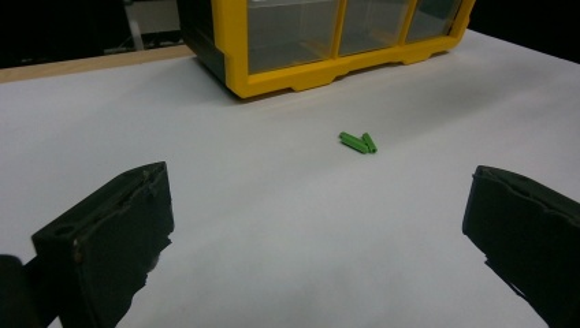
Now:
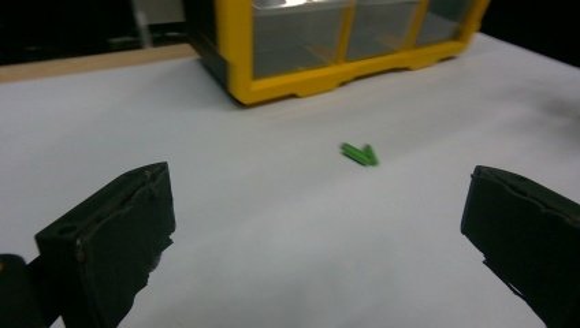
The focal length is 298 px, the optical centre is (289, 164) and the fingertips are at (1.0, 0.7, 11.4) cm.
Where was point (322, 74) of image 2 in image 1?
[317, 68]
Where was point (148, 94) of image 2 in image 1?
[143, 92]
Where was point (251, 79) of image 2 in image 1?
[247, 73]
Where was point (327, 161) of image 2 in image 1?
[325, 151]
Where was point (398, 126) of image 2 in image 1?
[395, 116]
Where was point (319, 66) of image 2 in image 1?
[314, 60]
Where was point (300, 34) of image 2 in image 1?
[294, 31]
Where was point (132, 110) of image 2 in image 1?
[127, 107]
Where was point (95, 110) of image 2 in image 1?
[90, 107]
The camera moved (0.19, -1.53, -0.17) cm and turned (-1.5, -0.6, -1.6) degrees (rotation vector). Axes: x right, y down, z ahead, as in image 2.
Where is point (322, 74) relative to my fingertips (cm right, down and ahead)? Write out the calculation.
In image 1: (317, 68)
Lens distortion: small
Corrected for the turn = (317, 68) rotated by (1.5, 0.6, 1.6) degrees = (323, 60)
Parallax in y = 60 - 74 = -14 px
Pixels from centre = 60 - 164 = -104 px
Depth = (focal length * move down - pixels from centre * move ahead) / parallax = (298 * (-1.53) - (-104) * (-0.17)) / (-14) = (-455.94 - 17.68) / (-14) = -473.62 / (-14) = 33.8 cm
Right of the camera = (x - centre x) * depth / focal length = (322 - 289) * 33.8 / 298 = 3.7 cm
Down from the camera = (y - centre y) * depth / focal length = (74 - 164) * 33.8 / 298 = -10.2 cm
Offset = (right, down, depth) - fingertips = (3.7, -10.2, 33.8) - (1.0, 0.7, 11.4) = (2.7, -10.9, 22.4) cm
Is that point where the fingertips would close? no
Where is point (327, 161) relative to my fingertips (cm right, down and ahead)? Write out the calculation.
In image 1: (325, 151)
Lens distortion: small
Corrected for the turn = (325, 151) rotated by (1.5, 0.6, 1.6) degrees = (329, 144)
Parallax in y = 144 - 161 = -17 px
Pixels from centre = 144 - 164 = -20 px
Depth = (focal length * move down - pixels from centre * move ahead) / parallax = (298 * (-1.53) - (-20) * (-0.17)) / (-17) = (-455.94 - 3.4) / (-17) = -459.34 / (-17) = 27.0 cm
Right of the camera = (x - centre x) * depth / focal length = (327 - 289) * 27.0 / 298 = 3.4 cm
Down from the camera = (y - centre y) * depth / focal length = (161 - 164) * 27.0 / 298 = -0.3 cm
Offset = (right, down, depth) - fingertips = (3.4, -0.3, 27.0) - (1.0, 0.7, 11.4) = (2.4, -1.0, 15.6) cm
Is that point where the fingertips would close? no
